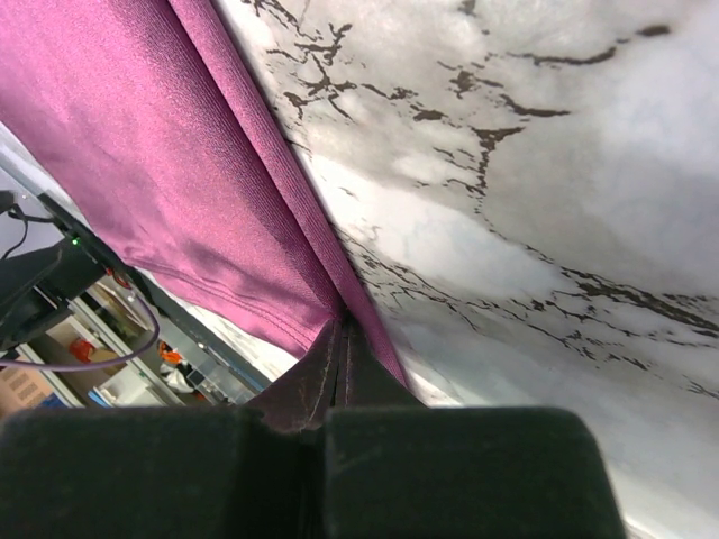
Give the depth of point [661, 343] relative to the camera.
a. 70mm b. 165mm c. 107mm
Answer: a
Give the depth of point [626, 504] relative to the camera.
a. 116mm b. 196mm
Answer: a
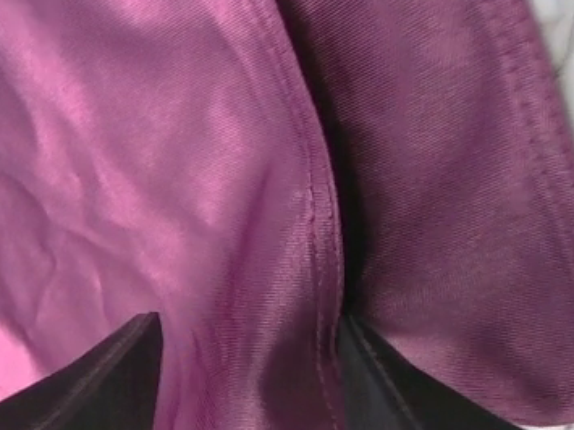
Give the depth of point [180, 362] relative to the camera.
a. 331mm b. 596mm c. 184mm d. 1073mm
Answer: c
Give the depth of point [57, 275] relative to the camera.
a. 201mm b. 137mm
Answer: a
